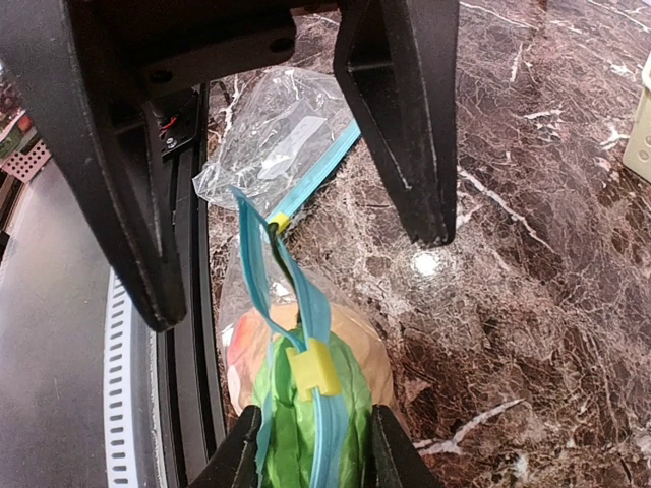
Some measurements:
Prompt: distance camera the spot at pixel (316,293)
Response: Around 9.7 centimetres.

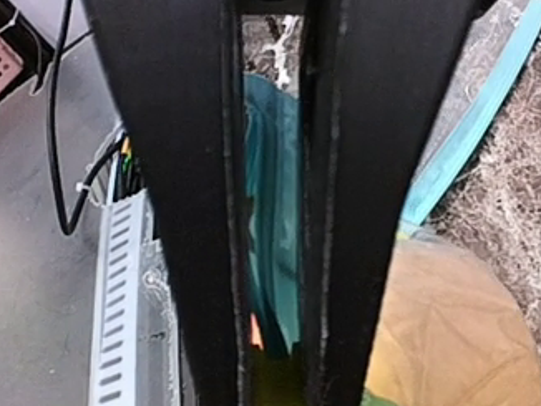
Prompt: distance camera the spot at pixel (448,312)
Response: Around 11.3 centimetres.

